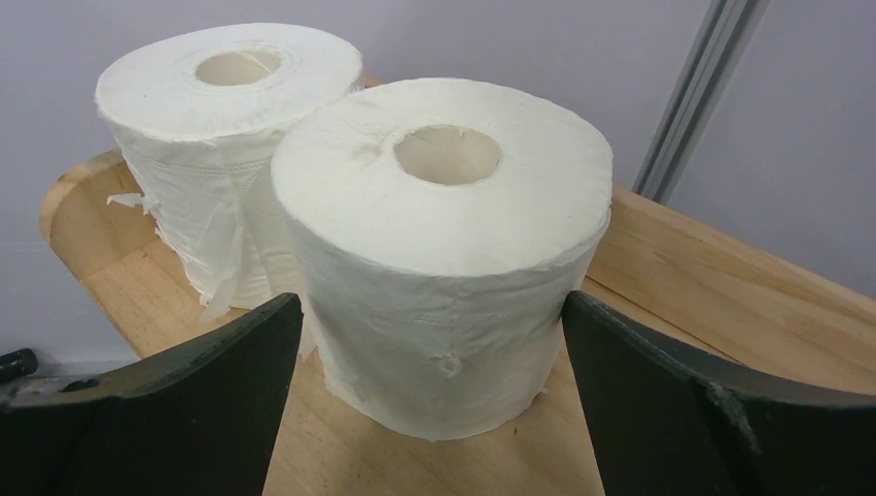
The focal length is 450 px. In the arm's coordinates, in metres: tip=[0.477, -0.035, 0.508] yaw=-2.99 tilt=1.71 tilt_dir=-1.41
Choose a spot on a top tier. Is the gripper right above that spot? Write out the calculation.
Top tier: at (702, 269)
Spot straight below the gripper: (432, 300)
Error right in the image ≈ 0.121 m
Error up in the image ≈ 0.042 m
Image right, in the arm's axes = (cos(yaw), sin(yaw)) = (cos(-2.99), sin(-2.99)) = (-0.989, -0.151)
Image up, in the arm's axes = (-sin(yaw), cos(yaw)) = (0.151, -0.989)
Move = error right · image right + error up · image up = 0.121 · (-0.989, -0.151) + 0.042 · (0.151, -0.989) = (-0.113, -0.060) m
Target = tip + move = (0.477, -0.035) + (-0.113, -0.060) = (0.364, -0.095) m
Length of the move = √((-0.113)² + (-0.060)²) = 0.128 m
Lined up (within 0.02 m)? 0.128 ≥ 0.02, so no
